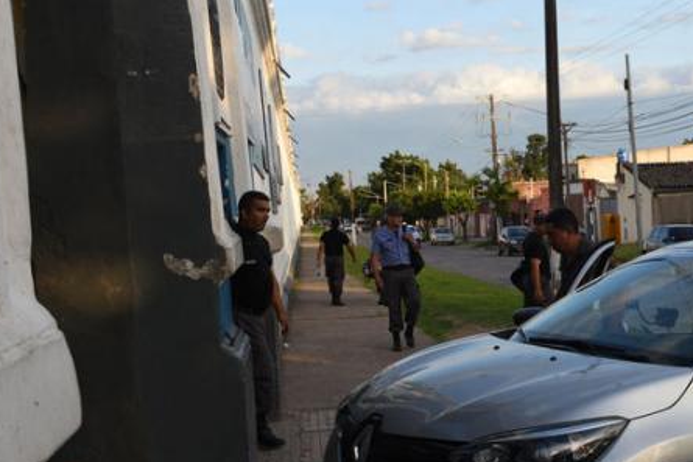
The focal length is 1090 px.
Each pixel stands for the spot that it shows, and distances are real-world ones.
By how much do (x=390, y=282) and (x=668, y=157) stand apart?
6667 centimetres

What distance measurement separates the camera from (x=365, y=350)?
13433 mm

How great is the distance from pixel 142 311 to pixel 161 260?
319 millimetres

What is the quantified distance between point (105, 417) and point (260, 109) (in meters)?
11.4

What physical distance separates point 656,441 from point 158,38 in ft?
13.3

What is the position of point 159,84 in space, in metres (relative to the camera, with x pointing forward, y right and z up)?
(6.62, -1.09, 0.86)

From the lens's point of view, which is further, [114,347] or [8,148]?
[114,347]

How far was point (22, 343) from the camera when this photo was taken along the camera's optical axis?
2.81 meters

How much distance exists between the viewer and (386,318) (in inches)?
725

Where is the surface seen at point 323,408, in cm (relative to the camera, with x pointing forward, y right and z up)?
(938, -19, -152)

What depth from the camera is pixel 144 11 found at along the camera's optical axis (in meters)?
6.63

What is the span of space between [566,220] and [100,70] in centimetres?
325

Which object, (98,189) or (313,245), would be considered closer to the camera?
(98,189)

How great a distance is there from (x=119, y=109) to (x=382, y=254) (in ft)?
23.8

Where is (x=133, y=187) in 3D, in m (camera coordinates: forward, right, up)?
(6.58, -1.24, 0.25)

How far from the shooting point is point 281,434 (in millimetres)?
8348

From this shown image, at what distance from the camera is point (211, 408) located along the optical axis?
21.4 ft

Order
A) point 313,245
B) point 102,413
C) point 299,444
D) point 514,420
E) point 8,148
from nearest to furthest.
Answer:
1. point 8,148
2. point 514,420
3. point 102,413
4. point 299,444
5. point 313,245

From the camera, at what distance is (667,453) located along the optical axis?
12.5 ft

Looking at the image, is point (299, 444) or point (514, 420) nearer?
point (514, 420)

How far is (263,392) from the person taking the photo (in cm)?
787

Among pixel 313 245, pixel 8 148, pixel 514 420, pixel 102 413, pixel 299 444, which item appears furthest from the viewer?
pixel 313 245

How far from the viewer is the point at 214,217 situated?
6654mm
